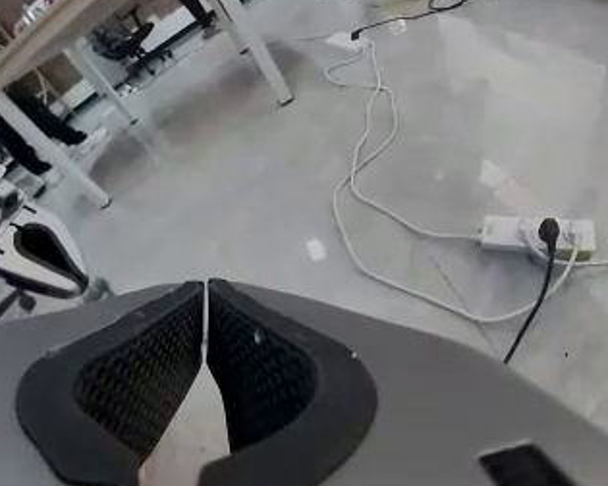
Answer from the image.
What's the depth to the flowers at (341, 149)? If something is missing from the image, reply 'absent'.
absent
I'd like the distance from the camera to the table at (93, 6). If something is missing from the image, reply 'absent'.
519 mm
